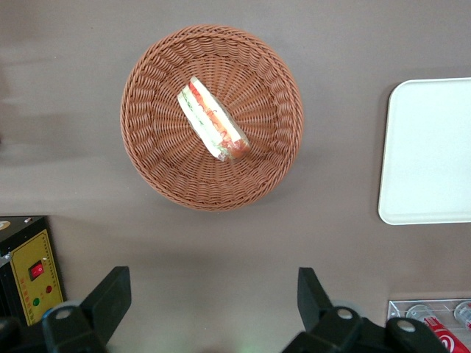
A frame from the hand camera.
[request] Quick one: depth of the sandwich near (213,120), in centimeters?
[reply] 41.2 cm
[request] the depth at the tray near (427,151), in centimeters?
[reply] 51.4 cm
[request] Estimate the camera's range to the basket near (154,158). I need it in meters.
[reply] 0.502 m
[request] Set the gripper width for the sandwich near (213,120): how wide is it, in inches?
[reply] 2.2 in
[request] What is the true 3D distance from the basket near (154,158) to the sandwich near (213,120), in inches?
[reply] 5.9 in
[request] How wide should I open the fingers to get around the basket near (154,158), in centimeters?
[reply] 28.9 cm
